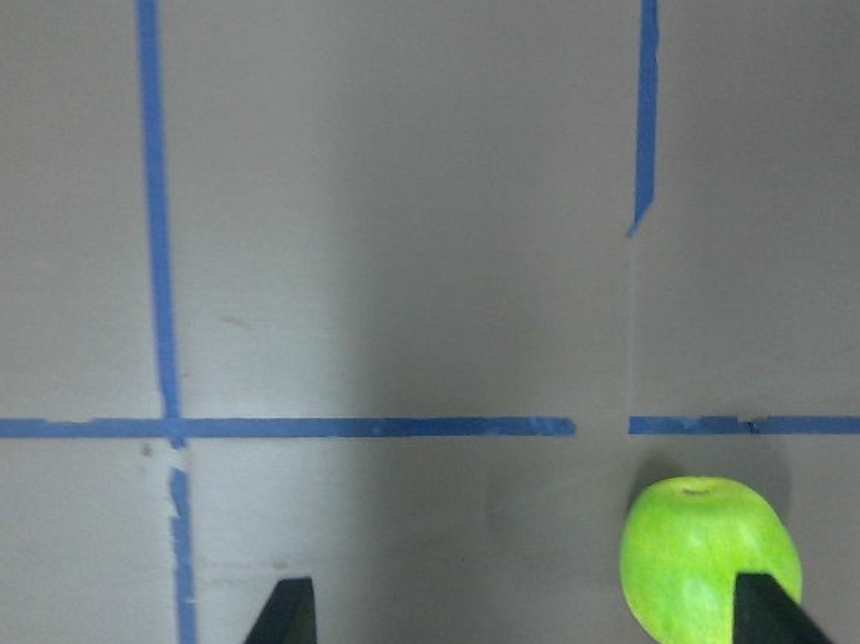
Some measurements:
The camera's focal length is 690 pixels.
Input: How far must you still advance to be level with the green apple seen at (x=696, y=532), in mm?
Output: The axial distance from the jaws to the green apple seen at (x=696, y=532) is 169mm.
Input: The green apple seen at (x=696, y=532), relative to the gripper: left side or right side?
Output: Horizontally, the green apple seen at (x=696, y=532) is offset from the gripper to the right.
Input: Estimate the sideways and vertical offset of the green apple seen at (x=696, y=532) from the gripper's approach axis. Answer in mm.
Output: Aligning the claw with the green apple seen at (x=696, y=532) in the tool frame takes 98mm to the right and 54mm down.
